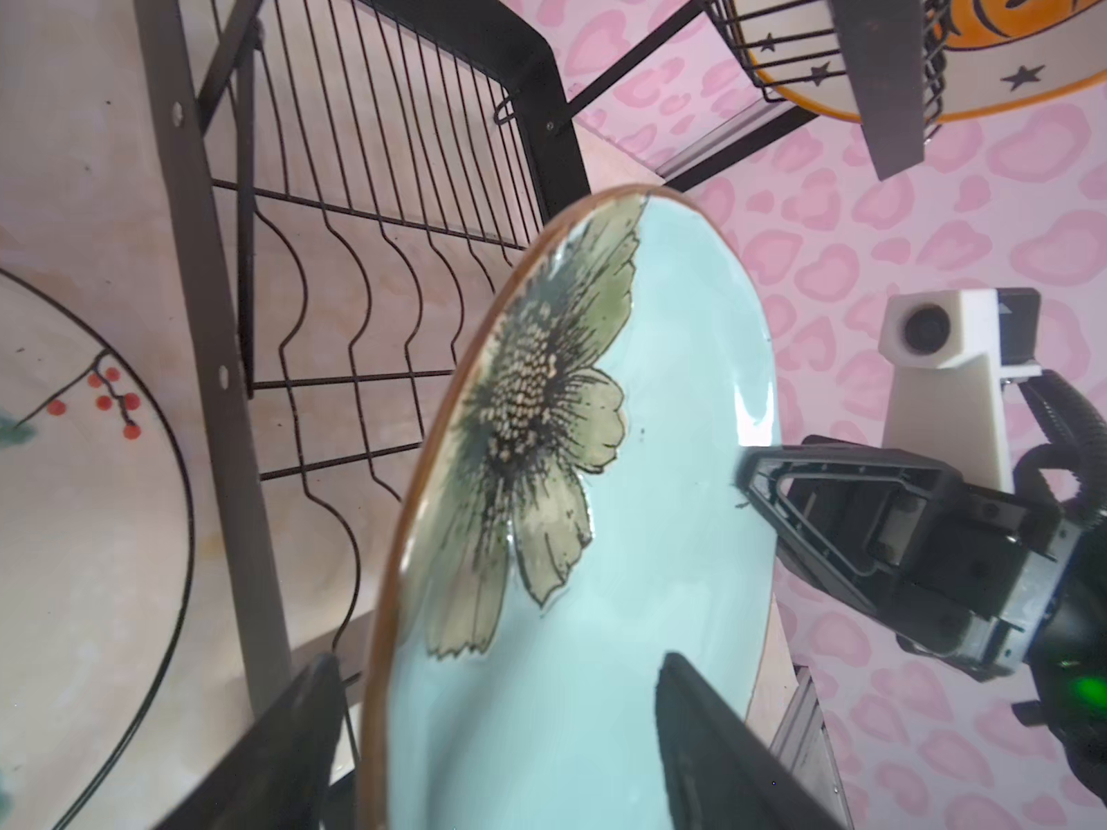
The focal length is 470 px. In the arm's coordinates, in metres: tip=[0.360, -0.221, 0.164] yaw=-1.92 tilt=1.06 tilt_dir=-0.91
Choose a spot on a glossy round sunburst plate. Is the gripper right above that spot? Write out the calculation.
Glossy round sunburst plate: pixel (579, 548)
Spot straight below the gripper: (239, 645)
Offset right in the picture ≈ 0.034 m
Offset up in the picture ≈ 0.027 m
Picture right, in the arm's axes = (cos(yaw), sin(yaw)) = (cos(-1.92), sin(-1.92)) = (-0.342, -0.940)
Picture up, in the arm's axes = (-sin(yaw), cos(yaw)) = (0.940, -0.342)
Move = offset right * picture right + offset up * picture up = 0.034 * (-0.342, -0.940) + 0.027 * (0.940, -0.342) = (0.014, -0.041) m
Goal = tip + move = (0.360, -0.221) + (0.014, -0.041) = (0.374, -0.262) m
Length of the move = sqrt(0.014^2 + (-0.041)^2) = 0.043 m
Lined up (within 0.02 m)? 0.043 >= 0.02, so no
